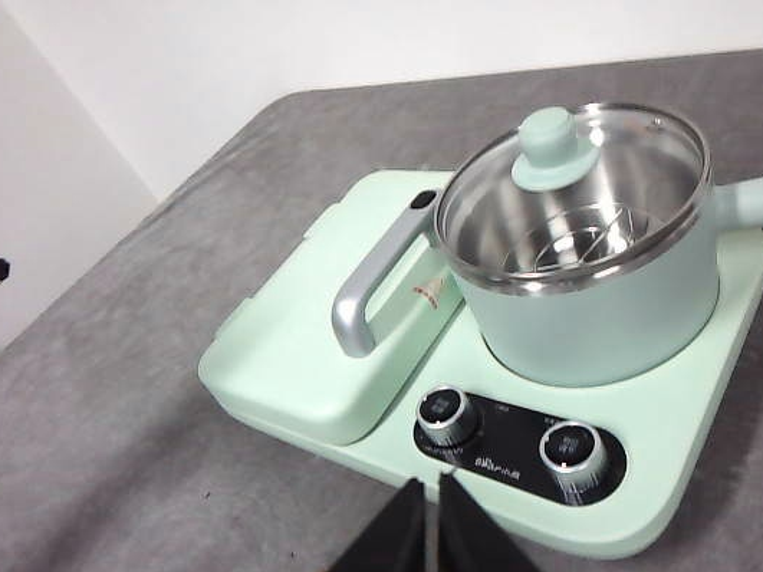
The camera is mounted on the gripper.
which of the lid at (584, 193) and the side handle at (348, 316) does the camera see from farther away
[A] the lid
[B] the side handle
[B]
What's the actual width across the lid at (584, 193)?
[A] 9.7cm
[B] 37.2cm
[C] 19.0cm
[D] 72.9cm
[A]
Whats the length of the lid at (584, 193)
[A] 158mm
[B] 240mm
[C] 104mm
[A]
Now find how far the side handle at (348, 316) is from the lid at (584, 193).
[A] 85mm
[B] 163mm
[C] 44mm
[B]
